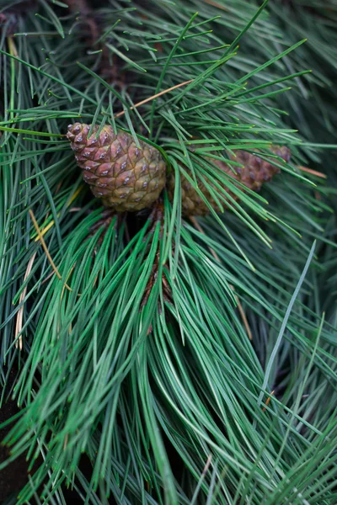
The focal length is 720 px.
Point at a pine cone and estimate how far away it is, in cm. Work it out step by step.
Location: (243, 175)
Edge pixels: (171, 201), (289, 153)
Size in pixels = sqrt((289 - 171)**2 + (201 - 153)**2) = 127 px
Actual size ~ 7.0 cm
Distance = focal length * actual size / size in pixels = 720 * 7.0 / 127 = 39.7 cm
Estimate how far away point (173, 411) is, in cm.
36.3
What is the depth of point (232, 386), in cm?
35.9
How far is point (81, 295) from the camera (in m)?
0.355
